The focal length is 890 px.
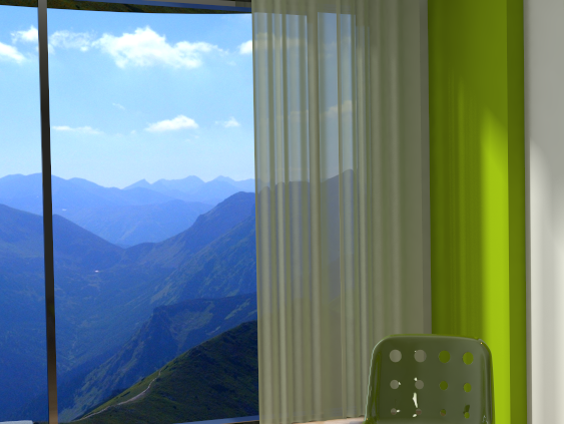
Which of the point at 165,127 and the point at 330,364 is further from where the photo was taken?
the point at 165,127

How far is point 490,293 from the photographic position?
474 cm

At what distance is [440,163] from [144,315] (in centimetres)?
651

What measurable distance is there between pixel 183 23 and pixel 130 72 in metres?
0.89

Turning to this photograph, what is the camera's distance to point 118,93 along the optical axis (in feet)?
36.0

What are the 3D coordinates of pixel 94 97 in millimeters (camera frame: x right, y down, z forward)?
(-2248, -1371, 10914)

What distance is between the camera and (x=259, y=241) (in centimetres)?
499

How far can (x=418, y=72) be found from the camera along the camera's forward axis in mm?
5219

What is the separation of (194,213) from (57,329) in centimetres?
215

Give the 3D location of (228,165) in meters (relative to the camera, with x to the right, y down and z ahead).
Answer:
(-0.65, -0.57, 11.09)

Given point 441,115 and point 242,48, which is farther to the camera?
point 242,48

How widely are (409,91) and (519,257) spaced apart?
1247 millimetres

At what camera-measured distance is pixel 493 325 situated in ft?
15.5

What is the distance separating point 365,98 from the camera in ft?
16.8

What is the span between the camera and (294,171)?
5.03 m

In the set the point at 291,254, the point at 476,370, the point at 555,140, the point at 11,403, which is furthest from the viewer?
the point at 11,403

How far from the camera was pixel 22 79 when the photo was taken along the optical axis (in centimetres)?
1068

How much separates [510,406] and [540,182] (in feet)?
3.85

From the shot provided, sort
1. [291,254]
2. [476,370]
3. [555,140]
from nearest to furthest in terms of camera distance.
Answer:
1. [476,370]
2. [555,140]
3. [291,254]

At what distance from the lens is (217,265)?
11.1 m

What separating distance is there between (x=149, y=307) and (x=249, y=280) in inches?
50.0

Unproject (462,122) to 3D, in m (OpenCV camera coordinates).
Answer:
(1.02, -0.51, 5.01)
